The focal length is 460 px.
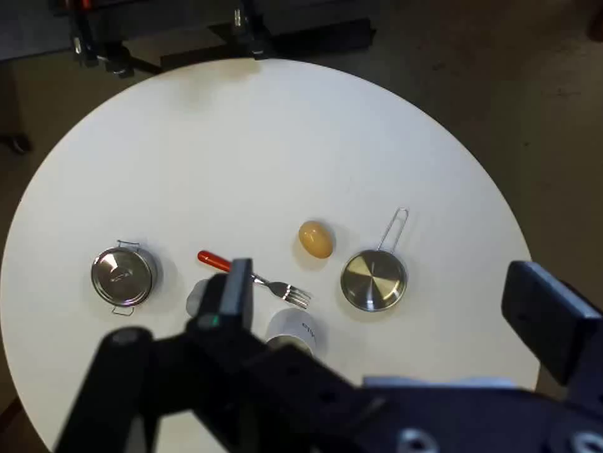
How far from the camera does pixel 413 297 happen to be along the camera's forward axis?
0.73 meters

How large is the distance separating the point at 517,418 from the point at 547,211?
156.4 centimetres

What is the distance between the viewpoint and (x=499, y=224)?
0.69 metres

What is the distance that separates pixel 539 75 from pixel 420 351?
3.411 ft

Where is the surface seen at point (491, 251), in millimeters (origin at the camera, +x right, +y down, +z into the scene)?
(287, 38, 704)

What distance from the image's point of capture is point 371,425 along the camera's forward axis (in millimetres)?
76

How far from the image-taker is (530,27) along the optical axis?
1359mm

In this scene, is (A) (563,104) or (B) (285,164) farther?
(A) (563,104)

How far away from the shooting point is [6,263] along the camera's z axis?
0.78 m

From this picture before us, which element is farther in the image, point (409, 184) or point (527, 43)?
point (527, 43)

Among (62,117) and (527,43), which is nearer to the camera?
(527,43)

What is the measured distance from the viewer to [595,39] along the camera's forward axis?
1.35m

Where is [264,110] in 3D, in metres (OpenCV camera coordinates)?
(-0.055, -0.173, 0.688)

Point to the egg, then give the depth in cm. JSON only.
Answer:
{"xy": [315, 239], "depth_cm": 67.6}

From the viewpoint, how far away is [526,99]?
1399 millimetres

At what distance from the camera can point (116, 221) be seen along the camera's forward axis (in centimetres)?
74.7

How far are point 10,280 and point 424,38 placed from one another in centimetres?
124.5

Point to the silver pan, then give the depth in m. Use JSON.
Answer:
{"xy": [373, 280], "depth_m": 0.700}

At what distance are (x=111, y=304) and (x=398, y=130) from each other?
0.55 m
